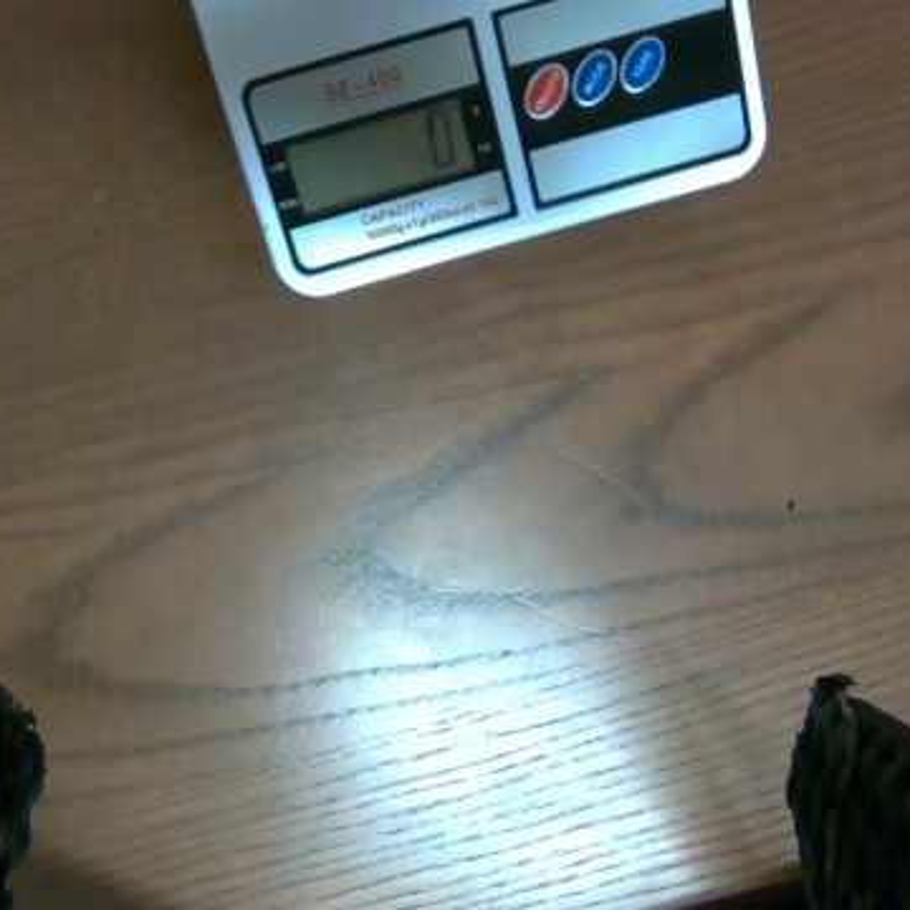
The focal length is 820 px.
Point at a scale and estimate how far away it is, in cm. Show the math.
Position in the image: (458, 125)
Endpoints: (238, 147), (762, 147)
Size in pixels = 762 − 238 = 524 px
True size ≈ 15.3 cm
Depth = focal length × true size ÷ size in pixels = 820 × 15.3 ÷ 524 = 23.9 cm
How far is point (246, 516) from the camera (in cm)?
26.8
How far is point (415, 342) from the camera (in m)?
0.262
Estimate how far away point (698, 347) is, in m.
0.266
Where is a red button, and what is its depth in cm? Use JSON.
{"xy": [549, 87], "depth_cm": 23.4}
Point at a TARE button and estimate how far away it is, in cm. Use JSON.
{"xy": [645, 59], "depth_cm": 23.4}
